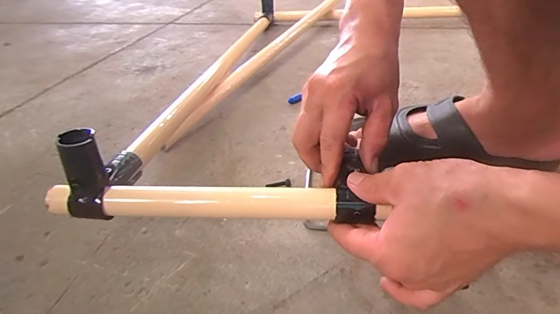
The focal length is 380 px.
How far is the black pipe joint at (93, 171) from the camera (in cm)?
36.8
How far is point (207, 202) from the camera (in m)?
0.336
